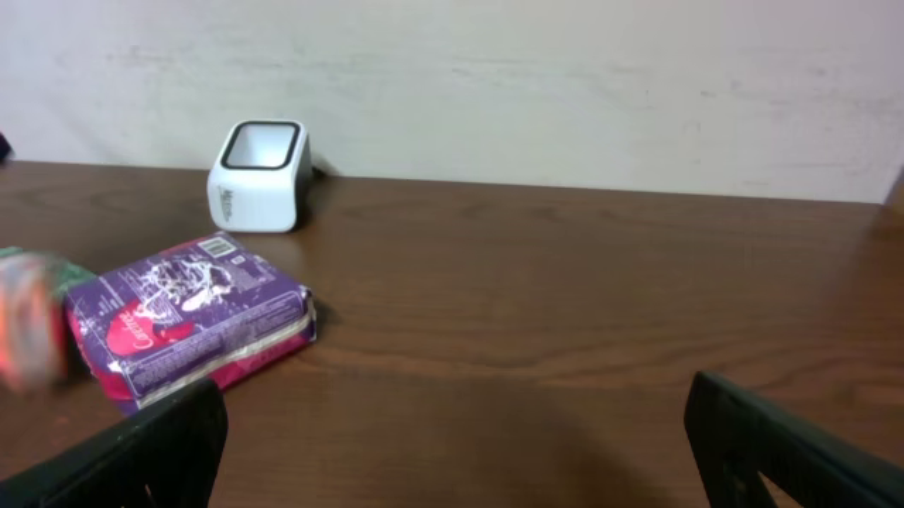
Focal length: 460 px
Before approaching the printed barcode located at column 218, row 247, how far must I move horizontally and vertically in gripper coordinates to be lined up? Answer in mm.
left by 178 / down by 71
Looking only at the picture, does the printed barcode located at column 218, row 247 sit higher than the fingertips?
yes
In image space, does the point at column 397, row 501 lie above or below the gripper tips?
below
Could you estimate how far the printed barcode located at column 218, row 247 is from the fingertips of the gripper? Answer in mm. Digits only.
313
